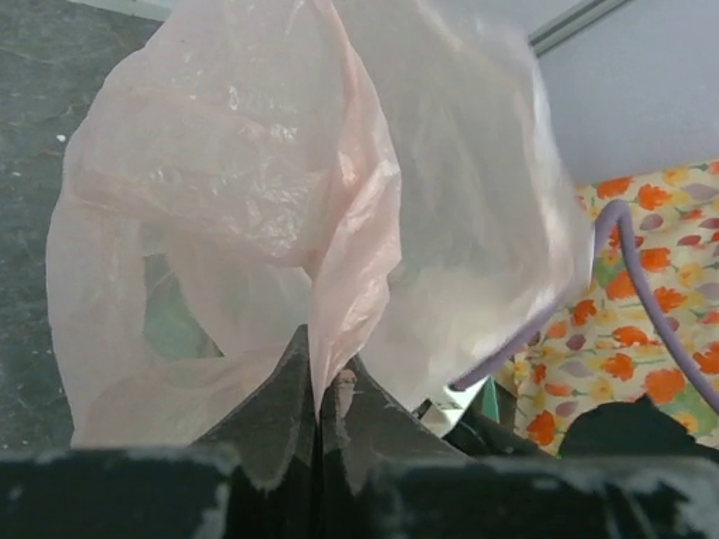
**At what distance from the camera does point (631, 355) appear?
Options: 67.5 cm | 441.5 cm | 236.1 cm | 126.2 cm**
67.5 cm

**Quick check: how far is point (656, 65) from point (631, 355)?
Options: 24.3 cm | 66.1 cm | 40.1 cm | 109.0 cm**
40.1 cm

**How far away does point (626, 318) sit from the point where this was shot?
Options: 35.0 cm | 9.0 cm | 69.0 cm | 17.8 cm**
69.0 cm

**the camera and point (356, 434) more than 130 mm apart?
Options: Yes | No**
No

